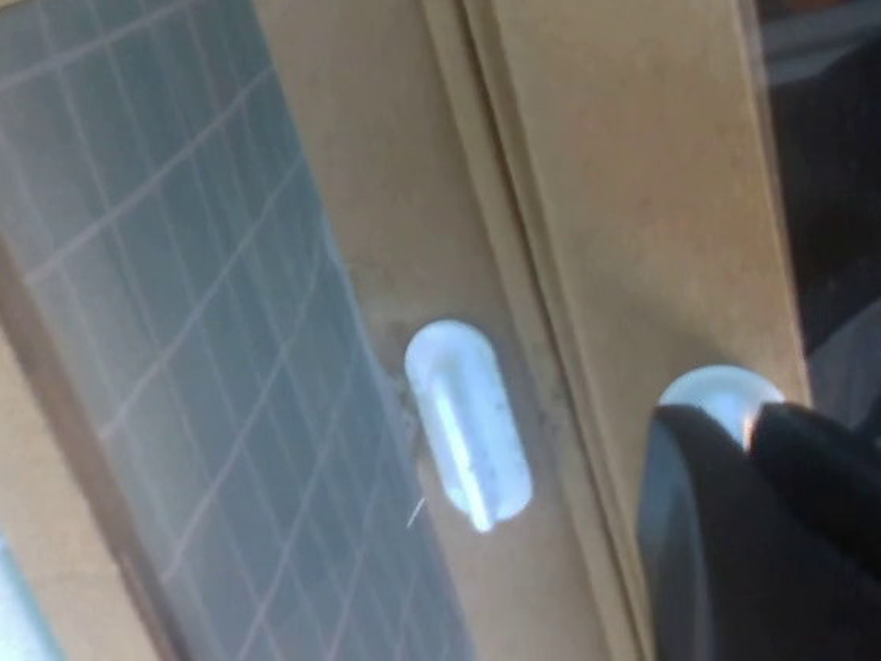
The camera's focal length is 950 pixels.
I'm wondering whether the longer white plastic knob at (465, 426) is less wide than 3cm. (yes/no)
yes

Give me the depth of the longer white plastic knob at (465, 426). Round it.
0.16m

